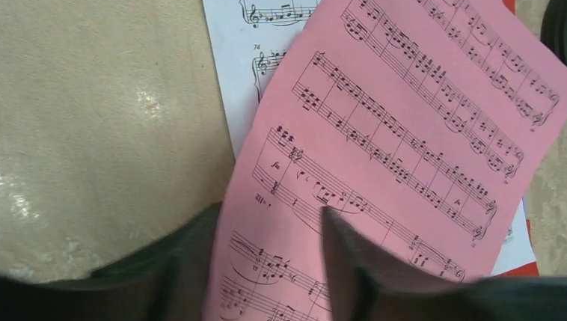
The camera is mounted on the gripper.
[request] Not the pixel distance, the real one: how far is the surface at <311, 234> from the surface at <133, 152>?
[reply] 10.6 cm
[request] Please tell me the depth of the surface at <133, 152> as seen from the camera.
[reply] 15.8 cm
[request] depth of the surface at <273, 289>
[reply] 18.3 cm
